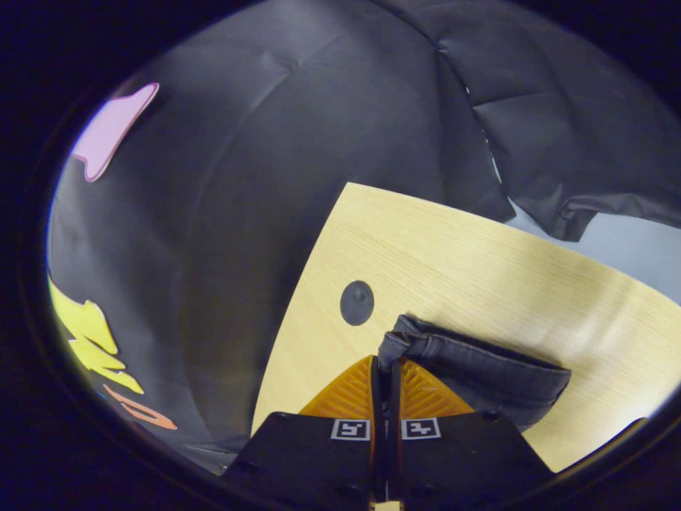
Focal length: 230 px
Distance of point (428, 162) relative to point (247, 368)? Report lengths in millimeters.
615 millimetres
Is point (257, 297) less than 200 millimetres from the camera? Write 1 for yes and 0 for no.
0
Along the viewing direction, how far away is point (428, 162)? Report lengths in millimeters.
373 millimetres
